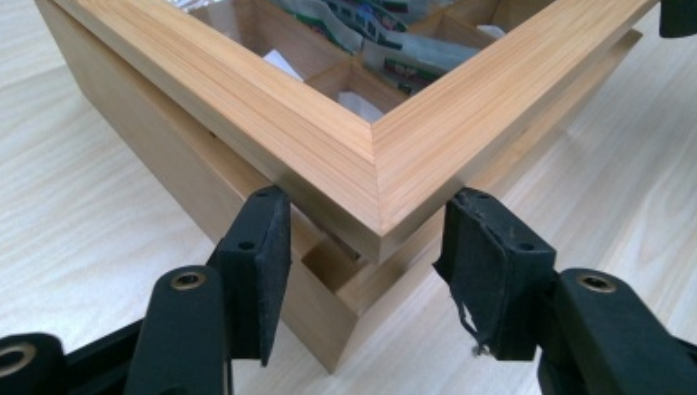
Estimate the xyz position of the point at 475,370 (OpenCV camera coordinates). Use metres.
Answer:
(0.056, 0.076, 0.173)

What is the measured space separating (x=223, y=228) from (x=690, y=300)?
23.7 centimetres

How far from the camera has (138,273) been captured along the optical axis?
179mm

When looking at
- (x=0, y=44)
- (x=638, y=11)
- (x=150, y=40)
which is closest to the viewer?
(x=150, y=40)

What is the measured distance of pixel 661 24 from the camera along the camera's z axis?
0.196 metres

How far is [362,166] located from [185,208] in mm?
138

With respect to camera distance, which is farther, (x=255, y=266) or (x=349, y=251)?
(x=349, y=251)

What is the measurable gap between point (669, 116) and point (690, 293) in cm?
15.2

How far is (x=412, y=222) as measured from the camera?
0.277 ft

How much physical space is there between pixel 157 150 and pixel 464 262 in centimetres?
14.6

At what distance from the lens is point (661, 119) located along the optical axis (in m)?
0.293

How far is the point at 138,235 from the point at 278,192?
130mm

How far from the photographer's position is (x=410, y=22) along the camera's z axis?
194mm

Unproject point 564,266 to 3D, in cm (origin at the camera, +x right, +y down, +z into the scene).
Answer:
(11.4, 3.6, 21.0)

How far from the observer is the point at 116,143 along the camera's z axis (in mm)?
221

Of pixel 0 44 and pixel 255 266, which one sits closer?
pixel 255 266

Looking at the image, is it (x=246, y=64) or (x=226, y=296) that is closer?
(x=226, y=296)

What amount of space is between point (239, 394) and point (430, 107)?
133 millimetres

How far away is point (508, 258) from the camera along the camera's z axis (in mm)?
72

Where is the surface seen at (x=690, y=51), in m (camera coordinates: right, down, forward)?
(0.302, -0.129, 0.354)

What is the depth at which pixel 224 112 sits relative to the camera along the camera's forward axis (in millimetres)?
97

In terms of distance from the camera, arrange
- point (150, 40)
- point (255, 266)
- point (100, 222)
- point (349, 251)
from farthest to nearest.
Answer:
point (100, 222), point (150, 40), point (349, 251), point (255, 266)

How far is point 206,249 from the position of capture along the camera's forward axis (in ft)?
0.621
